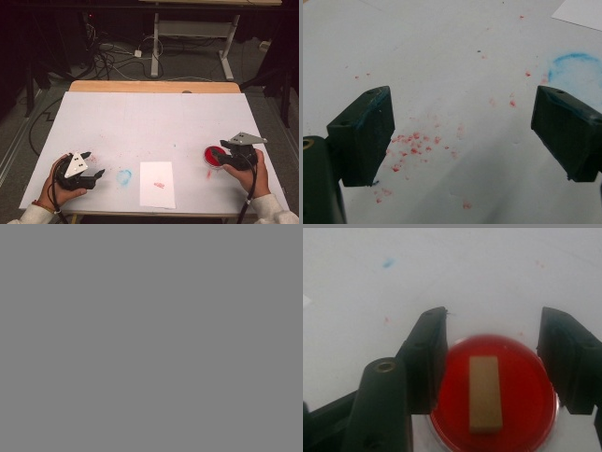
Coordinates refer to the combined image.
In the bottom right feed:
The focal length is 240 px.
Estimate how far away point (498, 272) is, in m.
0.215
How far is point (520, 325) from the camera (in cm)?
18.6
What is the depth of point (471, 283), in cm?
20.6
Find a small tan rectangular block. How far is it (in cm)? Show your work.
Pixel: (485, 395)
Endpoints: (468, 395), (499, 393)
Size in pixels = √((499 - 468)² + (395 - 393)²) = 31 px
Actual size ≈ 1.5 cm
Depth = focal length · actual size / size in pixels = 240 · 1.5 / 31 = 11.6 cm
